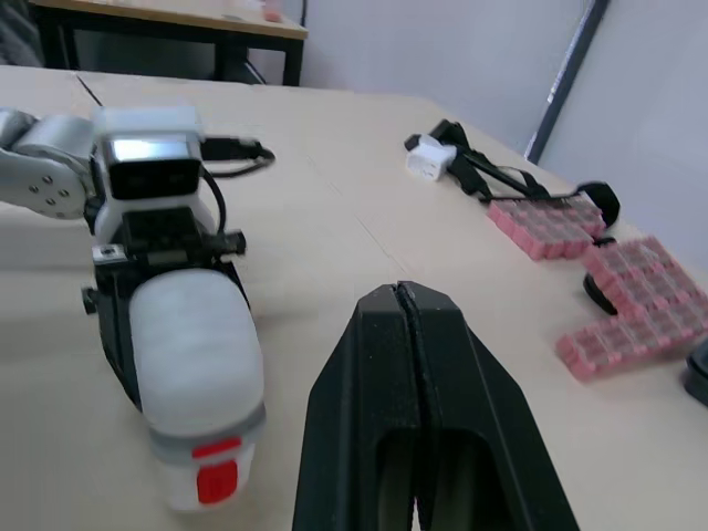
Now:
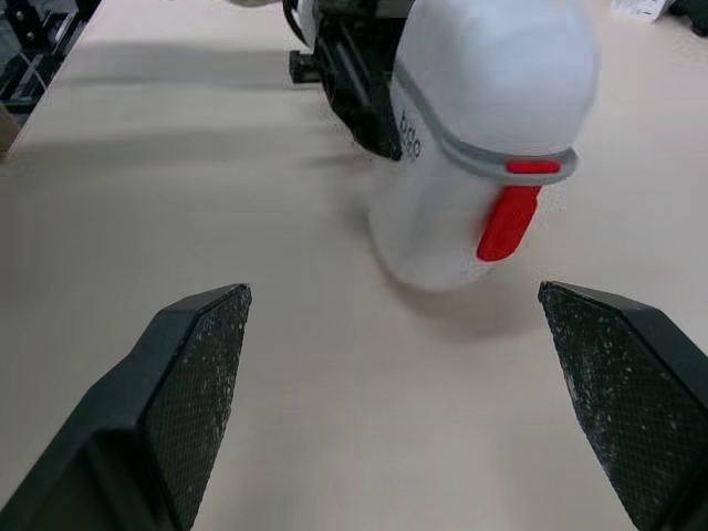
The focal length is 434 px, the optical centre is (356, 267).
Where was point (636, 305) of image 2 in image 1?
on the gripper
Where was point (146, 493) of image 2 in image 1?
on the gripper
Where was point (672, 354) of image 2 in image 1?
on the gripper
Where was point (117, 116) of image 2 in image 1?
out of view
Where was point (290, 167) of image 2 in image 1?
hidden
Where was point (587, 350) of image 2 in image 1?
on the gripper
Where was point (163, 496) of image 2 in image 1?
on the gripper
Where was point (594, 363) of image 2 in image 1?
on the gripper
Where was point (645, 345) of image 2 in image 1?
on the gripper
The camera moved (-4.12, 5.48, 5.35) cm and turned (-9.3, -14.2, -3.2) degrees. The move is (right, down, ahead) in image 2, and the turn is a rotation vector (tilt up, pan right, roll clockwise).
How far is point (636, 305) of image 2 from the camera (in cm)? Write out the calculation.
Same point in image 1: it moves with the camera, so can't triangulate
Depth ~ 7.7 cm
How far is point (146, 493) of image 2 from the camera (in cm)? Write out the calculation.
Same point in image 1: it moves with the camera, so can't triangulate
Depth ~ 6.1 cm
